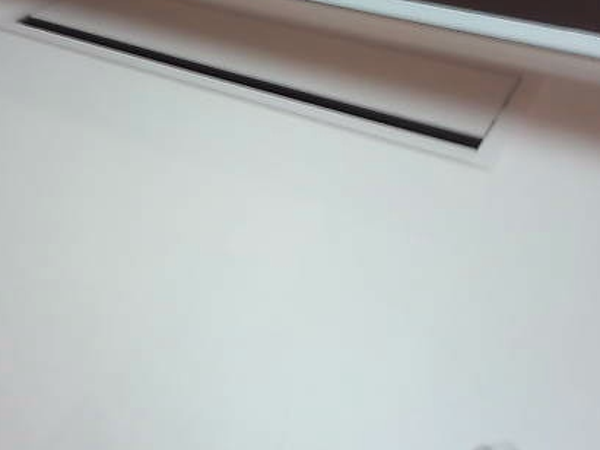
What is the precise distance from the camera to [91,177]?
1.226 ft

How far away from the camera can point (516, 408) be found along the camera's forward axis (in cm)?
26.1

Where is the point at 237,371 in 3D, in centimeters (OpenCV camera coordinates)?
(-2.6, 6.0, 27.3)

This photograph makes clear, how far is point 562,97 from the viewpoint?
437 mm

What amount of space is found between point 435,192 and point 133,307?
0.562ft

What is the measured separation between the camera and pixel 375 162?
38.3cm

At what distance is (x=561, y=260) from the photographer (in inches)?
12.72

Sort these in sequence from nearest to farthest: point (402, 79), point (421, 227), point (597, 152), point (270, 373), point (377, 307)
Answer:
point (270, 373), point (377, 307), point (421, 227), point (597, 152), point (402, 79)

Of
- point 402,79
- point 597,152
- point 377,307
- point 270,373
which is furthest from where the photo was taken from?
point 402,79

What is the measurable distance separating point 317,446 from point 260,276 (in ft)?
0.299

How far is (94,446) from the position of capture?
0.810 ft

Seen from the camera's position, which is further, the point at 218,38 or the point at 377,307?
the point at 218,38

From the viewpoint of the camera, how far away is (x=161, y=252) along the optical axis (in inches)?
12.88

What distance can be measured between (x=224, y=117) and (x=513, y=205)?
7.20 inches

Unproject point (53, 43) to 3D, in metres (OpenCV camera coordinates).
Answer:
(-0.188, -0.139, 0.501)

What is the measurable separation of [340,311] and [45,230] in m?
0.159

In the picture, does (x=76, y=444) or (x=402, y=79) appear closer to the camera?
(x=76, y=444)

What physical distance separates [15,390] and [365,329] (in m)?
0.147

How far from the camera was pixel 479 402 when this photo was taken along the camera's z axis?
0.862 feet

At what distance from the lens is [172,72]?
0.465 m

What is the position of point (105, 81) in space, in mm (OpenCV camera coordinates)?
(-135, -100, 457)

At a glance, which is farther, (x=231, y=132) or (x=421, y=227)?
(x=231, y=132)

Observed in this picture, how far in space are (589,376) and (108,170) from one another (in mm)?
266
